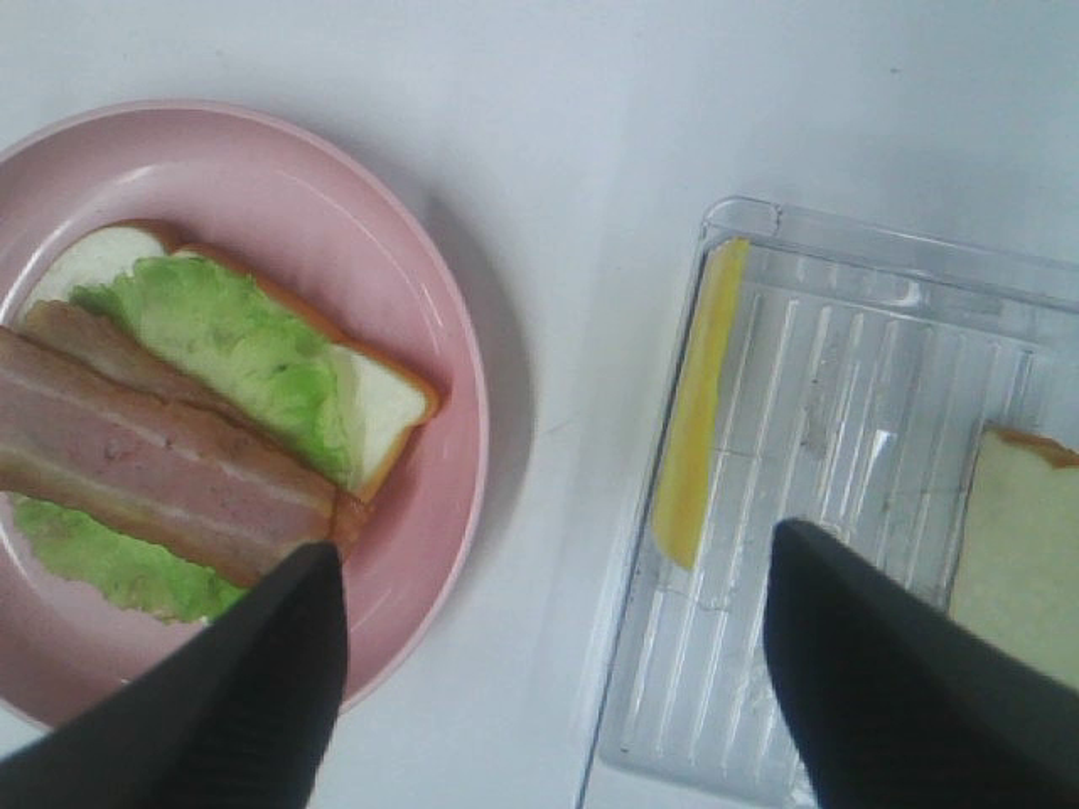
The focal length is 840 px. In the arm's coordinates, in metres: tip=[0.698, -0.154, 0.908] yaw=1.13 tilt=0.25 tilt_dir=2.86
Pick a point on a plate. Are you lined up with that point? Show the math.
Plate: at (257, 186)
Spot straight below the gripper: (547, 408)
Offset right in the picture ≈ -0.098 m
Offset up in the picture ≈ 0.073 m
Picture right, in the arm's axes = (cos(yaw), sin(yaw)) = (cos(1.13), sin(1.13)) = (0.427, 0.904)
Picture up, in the arm's axes = (-sin(yaw), cos(yaw)) = (-0.904, 0.427)
Move = offset right × picture right + offset up × picture up = -0.098 × (0.427, 0.904) + 0.073 × (-0.904, 0.427) = (-0.108, -0.057) m
Goal = tip + move = (0.698, -0.154) + (-0.108, -0.057) = (0.590, -0.211) m
Distance to move = √((-0.108)² + (-0.057)²) = 0.122 m
Lined up (within 0.02 m)? 0.122 ≥ 0.02, so no
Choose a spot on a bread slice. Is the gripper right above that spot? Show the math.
Bread slice: at (388, 400)
Spot straight below the gripper: (547, 408)
Offset right in the picture ≈ -0.050 m
Offset up in the picture ≈ 0.005 m
Picture right, in the arm's axes = (cos(yaw), sin(yaw)) = (cos(1.13), sin(1.13)) = (0.427, 0.904)
Picture up, in the arm's axes = (-sin(yaw), cos(yaw)) = (-0.904, 0.427)
Move = offset right × picture right + offset up × picture up = -0.050 × (0.427, 0.904) + 0.005 × (-0.904, 0.427) = (-0.026, -0.043) m
Goal = tip + move = (0.698, -0.154) + (-0.026, -0.043) = (0.672, -0.197) m
Distance to move = √((-0.026)² + (-0.043)²) = 0.050 m
Lined up (within 0.02 m)? 0.050 ≥ 0.02, so no
